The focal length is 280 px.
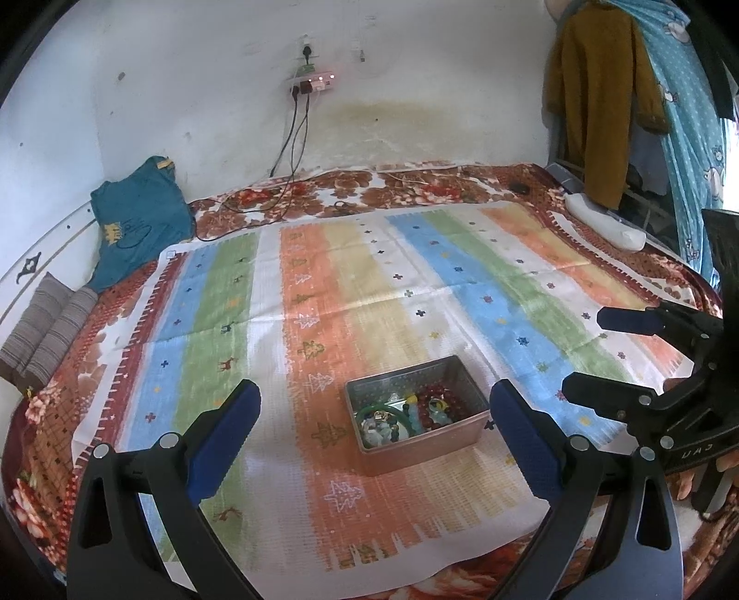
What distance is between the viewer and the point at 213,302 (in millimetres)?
519

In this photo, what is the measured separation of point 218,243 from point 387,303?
1.847 ft

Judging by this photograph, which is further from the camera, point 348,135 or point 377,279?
point 348,135

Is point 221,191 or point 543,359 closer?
point 543,359

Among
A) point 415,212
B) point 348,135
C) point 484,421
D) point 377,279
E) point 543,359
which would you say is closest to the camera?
point 484,421

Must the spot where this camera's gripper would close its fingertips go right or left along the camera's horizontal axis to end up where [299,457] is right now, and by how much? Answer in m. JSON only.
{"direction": "left", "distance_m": 0.085}

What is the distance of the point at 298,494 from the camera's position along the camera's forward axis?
0.247m

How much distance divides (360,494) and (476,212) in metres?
0.893

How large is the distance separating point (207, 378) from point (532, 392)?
1.586 feet

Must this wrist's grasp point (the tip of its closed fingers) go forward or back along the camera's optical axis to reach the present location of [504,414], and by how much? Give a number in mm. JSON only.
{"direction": "back", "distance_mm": 37}

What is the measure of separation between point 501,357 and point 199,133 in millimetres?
1228

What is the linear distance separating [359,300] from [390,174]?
0.721 meters

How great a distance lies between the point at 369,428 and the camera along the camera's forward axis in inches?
12.60

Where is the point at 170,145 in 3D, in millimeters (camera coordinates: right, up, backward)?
(-829, 648, -789)

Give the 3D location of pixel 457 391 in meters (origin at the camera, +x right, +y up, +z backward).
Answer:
(0.105, -0.109, -0.337)

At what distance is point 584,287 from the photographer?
0.551 meters

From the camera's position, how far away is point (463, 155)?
110.7 cm

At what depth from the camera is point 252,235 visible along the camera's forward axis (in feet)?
2.455

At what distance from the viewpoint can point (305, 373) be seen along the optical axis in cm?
39.0

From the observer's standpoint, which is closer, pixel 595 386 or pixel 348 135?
pixel 595 386

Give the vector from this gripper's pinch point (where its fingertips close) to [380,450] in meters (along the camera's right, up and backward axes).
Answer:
(0.006, -0.102, -0.110)

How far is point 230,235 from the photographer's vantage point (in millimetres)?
765

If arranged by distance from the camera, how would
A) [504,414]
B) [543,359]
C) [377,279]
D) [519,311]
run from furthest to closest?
[377,279], [519,311], [543,359], [504,414]

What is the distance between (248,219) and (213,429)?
0.909m

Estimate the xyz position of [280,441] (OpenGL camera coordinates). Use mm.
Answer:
(-112, -163, -299)

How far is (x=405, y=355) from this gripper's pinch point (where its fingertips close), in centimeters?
29.4

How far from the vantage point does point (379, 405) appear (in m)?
0.340
